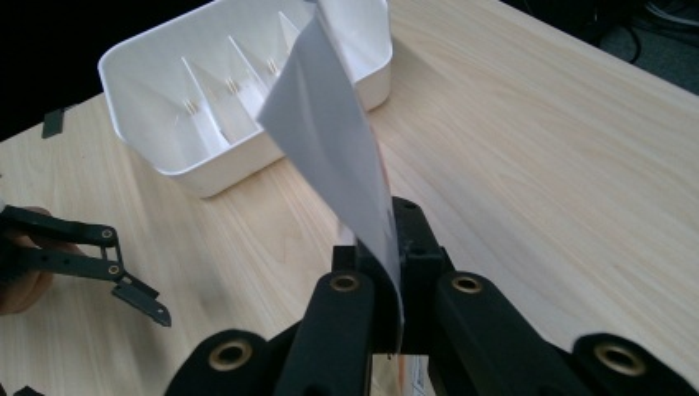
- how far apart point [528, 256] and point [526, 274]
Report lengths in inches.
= 0.5
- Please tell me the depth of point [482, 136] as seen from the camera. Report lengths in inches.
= 12.4
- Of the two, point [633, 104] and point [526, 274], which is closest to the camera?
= point [526, 274]
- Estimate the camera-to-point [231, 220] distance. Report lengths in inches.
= 12.3
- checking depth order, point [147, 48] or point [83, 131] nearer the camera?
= point [147, 48]
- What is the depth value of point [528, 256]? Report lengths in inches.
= 9.9
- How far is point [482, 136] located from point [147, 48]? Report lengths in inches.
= 12.4
